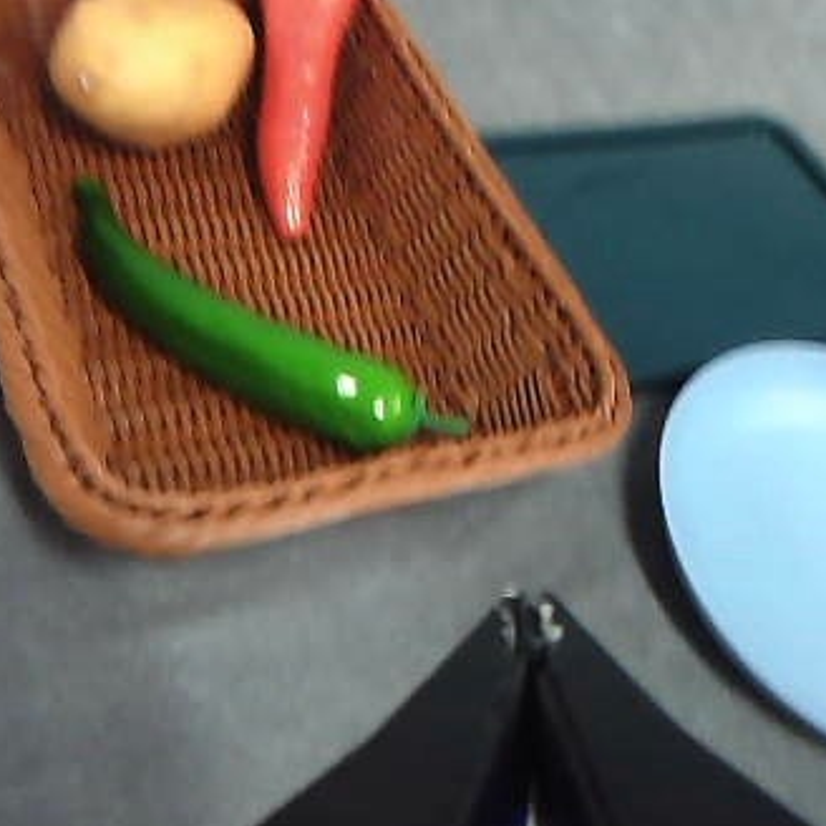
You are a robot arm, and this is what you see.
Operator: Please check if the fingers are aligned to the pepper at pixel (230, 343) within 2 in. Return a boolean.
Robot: False
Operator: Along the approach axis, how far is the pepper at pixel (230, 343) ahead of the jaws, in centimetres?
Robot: Looks like 25.4 cm.
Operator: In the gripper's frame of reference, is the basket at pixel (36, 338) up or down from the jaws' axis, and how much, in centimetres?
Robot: The gripper should go 3.0 cm down.
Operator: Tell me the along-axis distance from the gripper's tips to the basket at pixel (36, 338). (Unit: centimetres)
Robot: About 21.0 cm along the axis.
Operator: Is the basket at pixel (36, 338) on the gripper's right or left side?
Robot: From what I can see, left.
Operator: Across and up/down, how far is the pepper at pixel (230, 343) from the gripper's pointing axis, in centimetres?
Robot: It's 10.1 cm left and 4.5 cm down.
